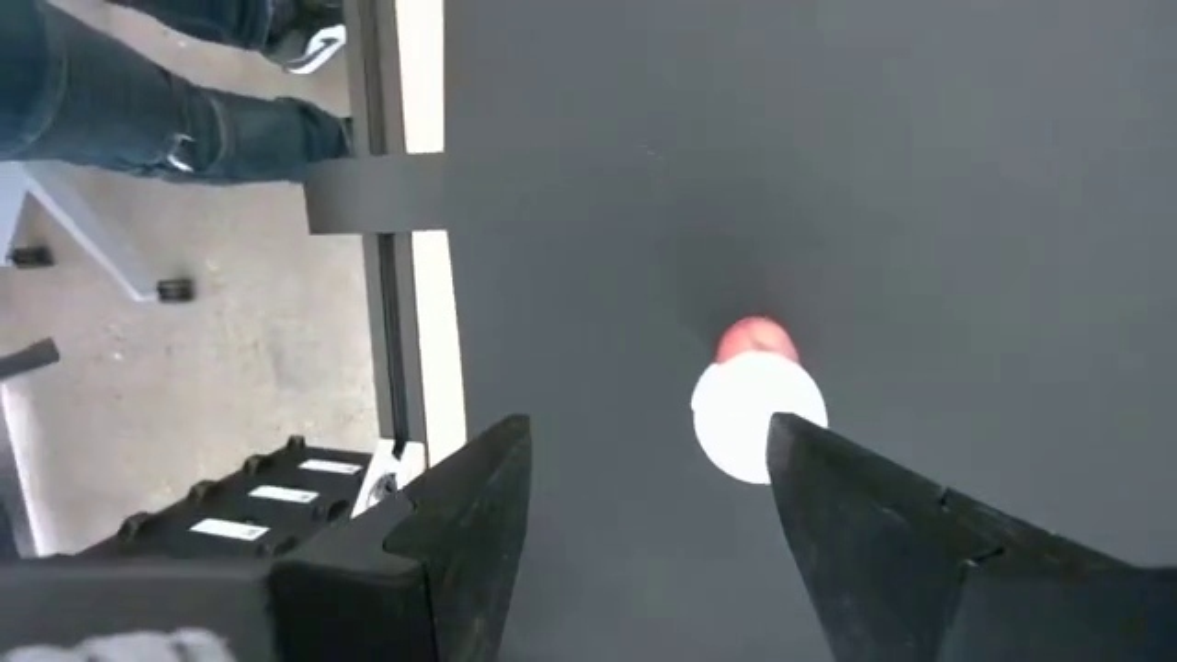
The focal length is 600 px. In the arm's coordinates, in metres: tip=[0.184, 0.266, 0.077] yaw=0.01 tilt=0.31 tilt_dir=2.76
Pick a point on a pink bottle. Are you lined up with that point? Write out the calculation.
Pink bottle: at (754, 409)
Spot straight below the gripper: (700, 333)
Gap right in the picture ~ 0.018 m
Gap up in the picture ~ 0.000 m
Picture right, in the arm's axes = (cos(yaw), sin(yaw)) = (cos(0.01), sin(0.01)) = (1.000, 0.010)
Picture up, in the arm's axes = (-sin(yaw), cos(yaw)) = (-0.010, 1.000)
Move = gap right * picture right + gap up * picture up = 0.018 * (1.000, 0.010) + 0.000 * (-0.010, 1.000) = (0.018, 0.000) m
Target = tip + move = (0.184, 0.266) + (0.018, 0.000) = (0.202, 0.266) m
Length of the move = sqrt(0.018**2 + 0.000**2) = 0.018 m
Lined up (within 0.02 m)? 0.018 < 0.02, so yes
